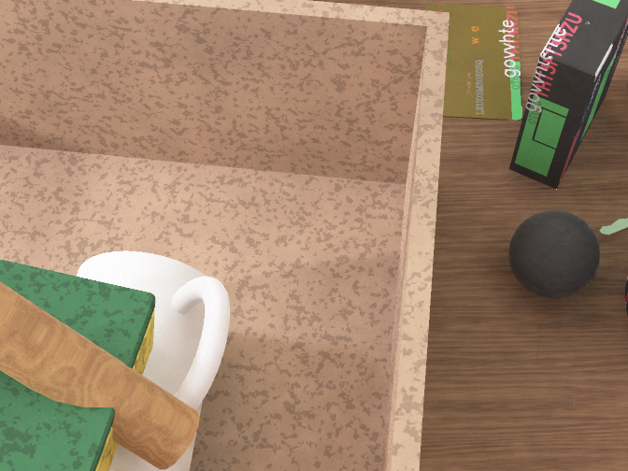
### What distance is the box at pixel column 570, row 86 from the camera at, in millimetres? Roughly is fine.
approx. 477 mm

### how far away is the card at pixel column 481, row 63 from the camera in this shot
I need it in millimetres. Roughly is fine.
approx. 587 mm

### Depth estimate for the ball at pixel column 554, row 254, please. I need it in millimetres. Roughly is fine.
approx. 473 mm

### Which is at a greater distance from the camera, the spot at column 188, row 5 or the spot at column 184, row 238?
the spot at column 184, row 238

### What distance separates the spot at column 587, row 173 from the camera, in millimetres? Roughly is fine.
approx. 546 mm

